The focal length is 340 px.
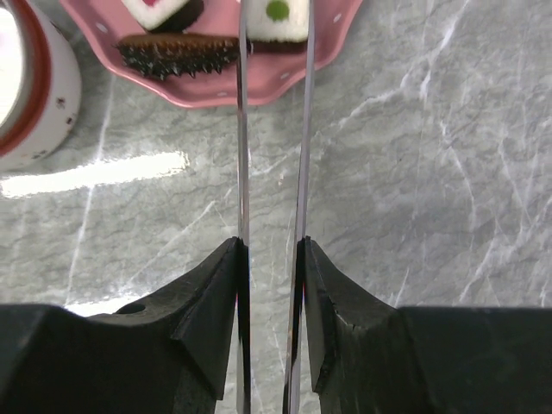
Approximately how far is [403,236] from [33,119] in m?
0.247

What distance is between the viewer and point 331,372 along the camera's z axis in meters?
0.057

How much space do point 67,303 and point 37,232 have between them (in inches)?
2.12

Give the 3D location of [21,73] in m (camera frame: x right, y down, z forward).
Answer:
(-0.134, -0.068, 0.173)

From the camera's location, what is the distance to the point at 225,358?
0.096 metres

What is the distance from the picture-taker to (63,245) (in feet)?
0.772

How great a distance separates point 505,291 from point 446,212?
0.079m

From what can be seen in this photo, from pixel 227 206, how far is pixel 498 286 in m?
0.214

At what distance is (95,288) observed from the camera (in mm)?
239

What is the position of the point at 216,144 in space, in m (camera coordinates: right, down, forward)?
(-0.047, -0.043, 0.238)

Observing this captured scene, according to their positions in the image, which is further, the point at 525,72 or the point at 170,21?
the point at 525,72

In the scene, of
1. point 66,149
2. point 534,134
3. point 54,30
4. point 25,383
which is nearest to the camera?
point 25,383

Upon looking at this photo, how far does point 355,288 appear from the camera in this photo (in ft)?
0.298

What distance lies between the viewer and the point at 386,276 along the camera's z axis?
25.1cm

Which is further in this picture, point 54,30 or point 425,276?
point 425,276

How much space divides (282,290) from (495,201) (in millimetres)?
173

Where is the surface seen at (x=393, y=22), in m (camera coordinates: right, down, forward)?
(0.079, -0.130, 0.240)

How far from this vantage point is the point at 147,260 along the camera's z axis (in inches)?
9.44

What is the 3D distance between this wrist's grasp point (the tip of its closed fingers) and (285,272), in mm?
102

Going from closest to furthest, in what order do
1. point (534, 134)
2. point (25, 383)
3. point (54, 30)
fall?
point (25, 383)
point (54, 30)
point (534, 134)

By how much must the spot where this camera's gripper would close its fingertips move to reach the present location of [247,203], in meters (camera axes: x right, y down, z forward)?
(-0.020, -0.019, 0.092)

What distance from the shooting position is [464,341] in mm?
32

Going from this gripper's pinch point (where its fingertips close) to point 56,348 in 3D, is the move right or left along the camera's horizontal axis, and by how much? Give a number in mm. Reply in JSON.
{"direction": "left", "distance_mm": 17}

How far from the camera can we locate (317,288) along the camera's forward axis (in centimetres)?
9.1

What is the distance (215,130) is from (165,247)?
8.9 centimetres

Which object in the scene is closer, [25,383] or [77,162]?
[25,383]

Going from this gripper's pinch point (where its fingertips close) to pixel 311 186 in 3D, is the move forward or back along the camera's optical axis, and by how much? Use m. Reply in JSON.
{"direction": "forward", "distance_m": 0.094}
